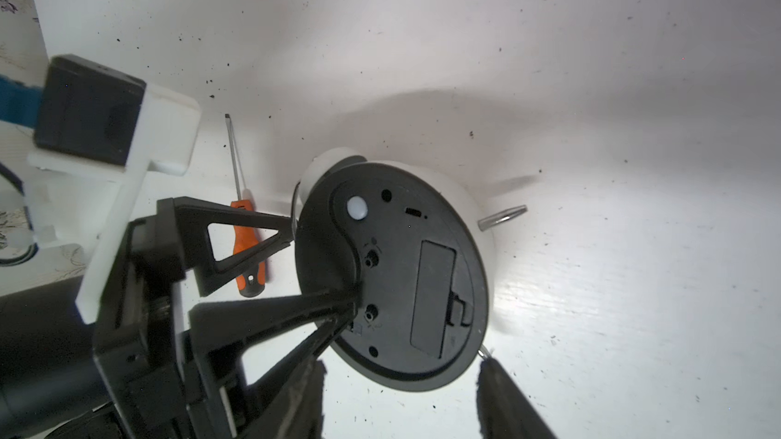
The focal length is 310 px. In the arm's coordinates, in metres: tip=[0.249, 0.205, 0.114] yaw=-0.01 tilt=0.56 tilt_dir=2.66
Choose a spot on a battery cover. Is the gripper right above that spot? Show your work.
Battery cover: at (431, 300)
Going straight down, the gripper lands at: (456, 291)
Error right in the picture ≈ -0.012 m
Error up in the picture ≈ -0.007 m
Picture right, in the arm's axes = (cos(yaw), sin(yaw)) = (cos(-0.01), sin(-0.01)) = (1.000, -0.010)
Picture up, in the arm's axes = (-sin(yaw), cos(yaw)) = (0.010, 1.000)
Move = error right × picture right + error up × picture up = -0.012 × (1.000, -0.010) + (-0.007) × (0.010, 1.000) = (-0.012, -0.007) m
New position = tip + move = (0.249, 0.205) + (-0.012, -0.007) = (0.237, 0.198) m
Length of the move = √((-0.012)² + (-0.007)²) = 0.014 m
Lined up (within 0.02 m)? 0.014 < 0.02, so yes
